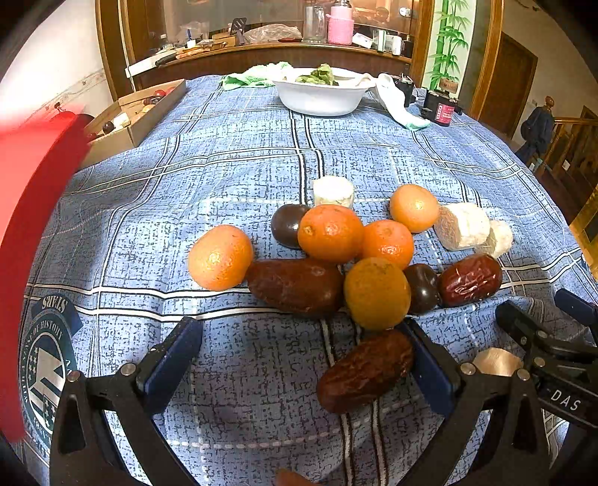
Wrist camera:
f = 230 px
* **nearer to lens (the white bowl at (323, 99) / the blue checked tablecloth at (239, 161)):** blue checked tablecloth
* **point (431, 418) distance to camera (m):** 0.078
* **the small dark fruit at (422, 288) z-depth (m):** 0.101
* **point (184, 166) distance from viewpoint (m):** 0.199
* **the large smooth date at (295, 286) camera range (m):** 0.099
